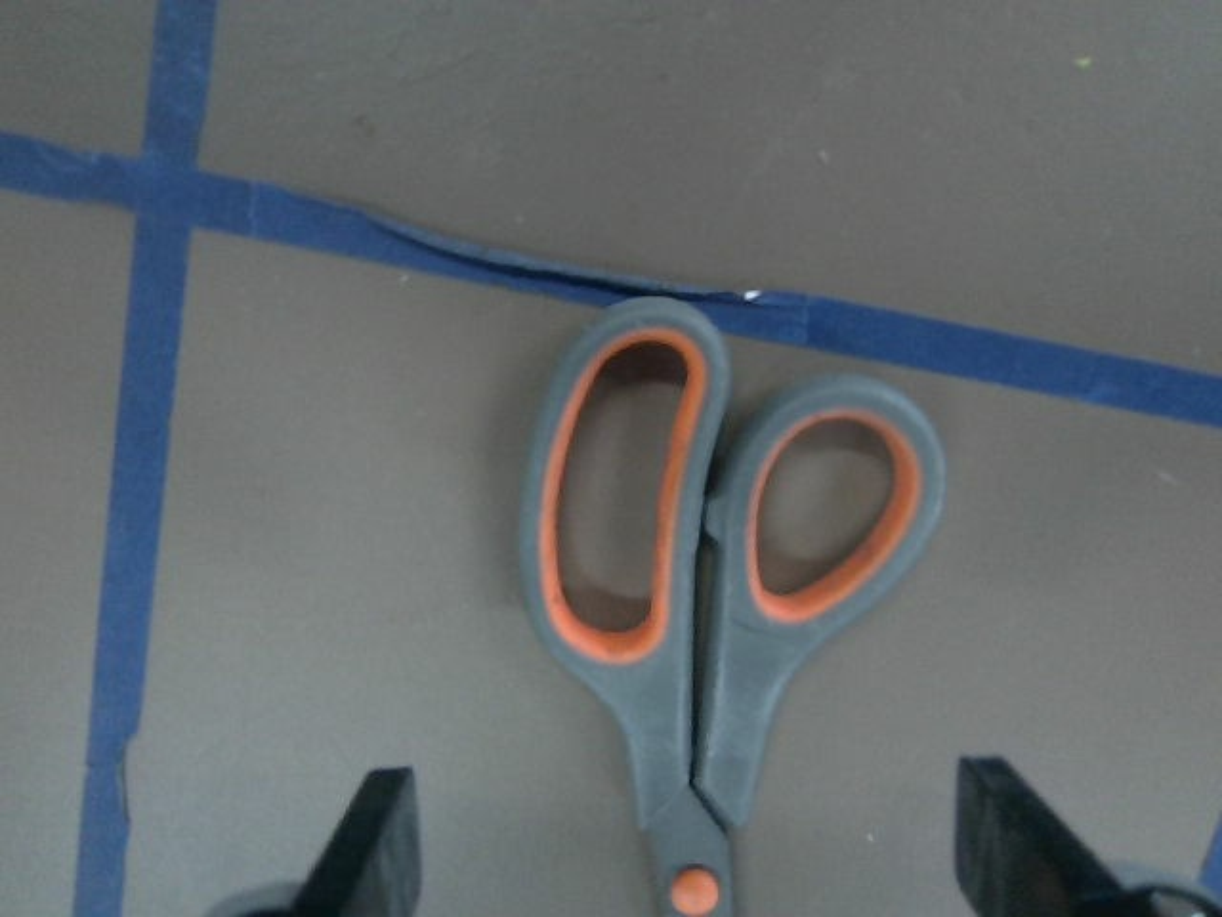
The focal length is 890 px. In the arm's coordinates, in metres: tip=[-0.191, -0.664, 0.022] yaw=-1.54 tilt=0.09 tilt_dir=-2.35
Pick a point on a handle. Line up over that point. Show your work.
Handle: at (638, 669)
Where the gripper would land: (667, 728)
Gap right in the picture ~ -0.006 m
Gap up in the picture ~ 0.013 m
Picture right, in the arm's axes = (cos(yaw), sin(yaw)) = (cos(-1.54), sin(-1.54)) = (0.031, -1.000)
Picture up, in the arm's axes = (-sin(yaw), cos(yaw)) = (1.000, 0.031)
Move = gap right * picture right + gap up * picture up = -0.006 * (0.031, -1.000) + 0.013 * (1.000, 0.031) = (0.013, 0.006) m
Target = tip + move = (-0.191, -0.664) + (0.013, 0.006) = (-0.178, -0.658) m
Distance to move = sqrt(0.013**2 + 0.006**2) = 0.014 m
Already lined up (within 0.02 m)? 0.014 < 0.02, so yes
